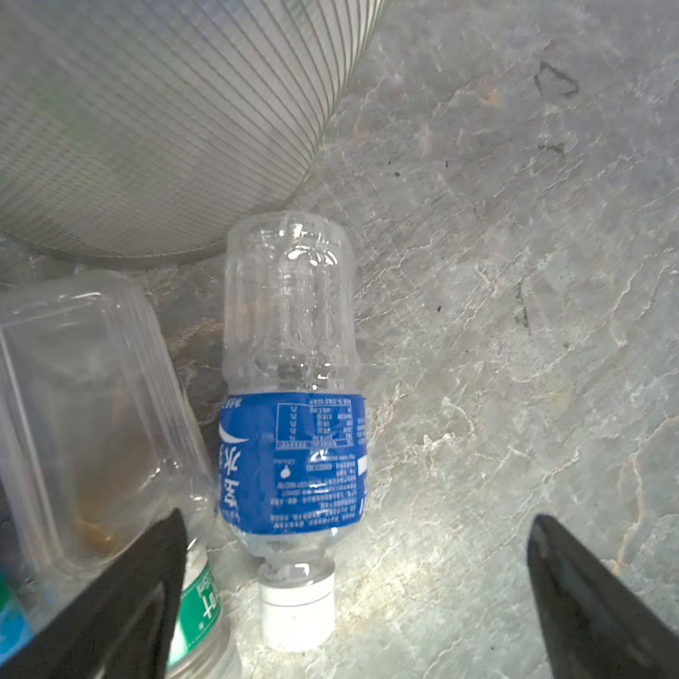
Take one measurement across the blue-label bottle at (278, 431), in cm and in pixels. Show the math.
Physical size ≈ 6.0 cm
Edges: (219, 431), (366, 431)
Apparent size = 366 - 219 = 147 px
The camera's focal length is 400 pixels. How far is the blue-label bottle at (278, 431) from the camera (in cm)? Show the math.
Depth = focal length * physical size / apparent size = 400 * 6.0 / 147 = 16.3 cm
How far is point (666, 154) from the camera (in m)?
0.37
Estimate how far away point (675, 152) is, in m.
0.37
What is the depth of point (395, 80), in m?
0.29
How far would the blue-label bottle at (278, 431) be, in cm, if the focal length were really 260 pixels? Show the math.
Depth = focal length * physical size / apparent size = 260 * 6.0 / 147 = 10.6 cm
